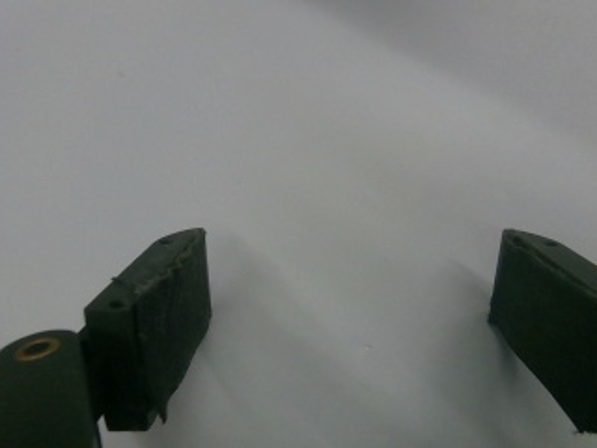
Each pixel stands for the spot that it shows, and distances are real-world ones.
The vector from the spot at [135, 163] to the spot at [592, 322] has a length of five inches.
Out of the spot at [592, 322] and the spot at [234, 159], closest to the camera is the spot at [592, 322].
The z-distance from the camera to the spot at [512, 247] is three inches.
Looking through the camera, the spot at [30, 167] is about five inches away.
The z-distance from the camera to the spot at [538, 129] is five inches.
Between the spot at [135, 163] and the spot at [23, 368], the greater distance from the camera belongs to the spot at [135, 163].
